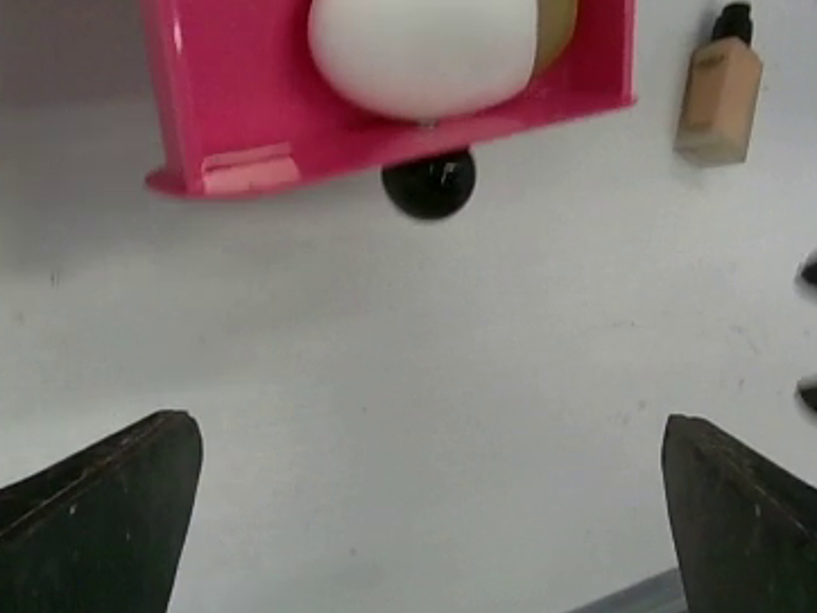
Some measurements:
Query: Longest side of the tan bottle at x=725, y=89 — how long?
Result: Somewhere around 10.0 centimetres.
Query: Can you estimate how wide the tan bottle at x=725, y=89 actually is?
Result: It's about 4.4 centimetres across.
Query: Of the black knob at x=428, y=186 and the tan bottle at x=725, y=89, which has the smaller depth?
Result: The black knob is closest.
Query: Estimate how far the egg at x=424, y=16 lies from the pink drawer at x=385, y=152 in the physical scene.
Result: Estimated: 4.3 centimetres.
